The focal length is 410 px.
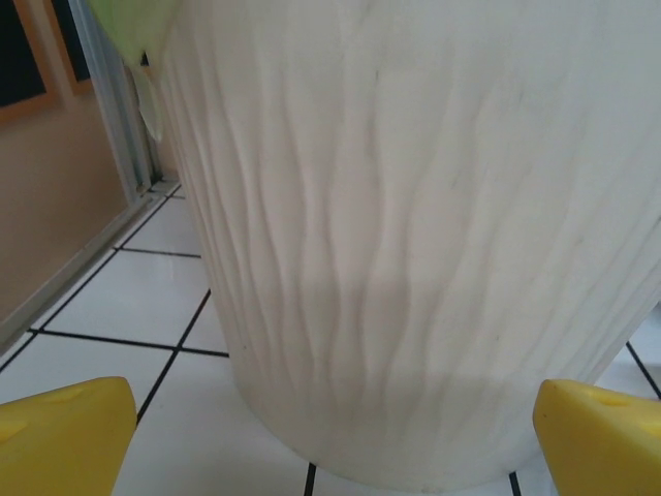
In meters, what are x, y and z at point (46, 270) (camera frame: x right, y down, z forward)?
(-0.254, 0.018, 0.365)

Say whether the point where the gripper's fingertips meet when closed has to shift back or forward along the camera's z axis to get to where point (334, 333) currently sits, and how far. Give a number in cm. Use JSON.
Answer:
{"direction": "forward", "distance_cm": 3.3}

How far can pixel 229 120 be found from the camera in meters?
0.096

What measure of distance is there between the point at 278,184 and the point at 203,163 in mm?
26

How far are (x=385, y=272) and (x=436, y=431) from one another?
0.075 meters

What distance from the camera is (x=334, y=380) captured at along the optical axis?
0.468 ft

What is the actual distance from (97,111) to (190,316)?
29.7 centimetres

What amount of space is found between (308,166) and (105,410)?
0.067m

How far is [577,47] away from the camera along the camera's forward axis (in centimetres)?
6.8

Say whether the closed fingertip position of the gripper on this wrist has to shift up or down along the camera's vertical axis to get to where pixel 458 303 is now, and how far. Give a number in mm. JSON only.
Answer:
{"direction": "up", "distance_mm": 21}

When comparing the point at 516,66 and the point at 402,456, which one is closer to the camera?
the point at 516,66

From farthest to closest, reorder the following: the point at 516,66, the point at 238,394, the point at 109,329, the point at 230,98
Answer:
the point at 109,329 → the point at 238,394 → the point at 230,98 → the point at 516,66

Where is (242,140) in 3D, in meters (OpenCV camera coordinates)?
(-0.021, -0.026, 0.097)

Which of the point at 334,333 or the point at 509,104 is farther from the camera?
the point at 334,333

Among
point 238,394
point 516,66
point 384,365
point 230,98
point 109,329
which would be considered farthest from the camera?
point 109,329

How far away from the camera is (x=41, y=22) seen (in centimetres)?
36.8

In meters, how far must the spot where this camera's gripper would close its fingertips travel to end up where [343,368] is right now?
0.043

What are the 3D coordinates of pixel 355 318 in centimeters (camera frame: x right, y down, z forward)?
(0.8, 2.0, 11.8)

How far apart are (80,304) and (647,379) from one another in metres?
0.384

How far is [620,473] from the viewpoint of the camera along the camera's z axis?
6.9 cm

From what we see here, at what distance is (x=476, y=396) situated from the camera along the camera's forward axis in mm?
131

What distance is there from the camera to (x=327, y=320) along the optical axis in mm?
124

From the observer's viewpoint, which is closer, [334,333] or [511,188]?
[511,188]

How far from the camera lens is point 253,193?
0.350ft

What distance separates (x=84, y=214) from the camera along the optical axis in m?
0.419

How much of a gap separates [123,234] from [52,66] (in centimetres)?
17.3

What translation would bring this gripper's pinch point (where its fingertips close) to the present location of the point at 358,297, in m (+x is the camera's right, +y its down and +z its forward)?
(0.007, -0.021, 0.018)
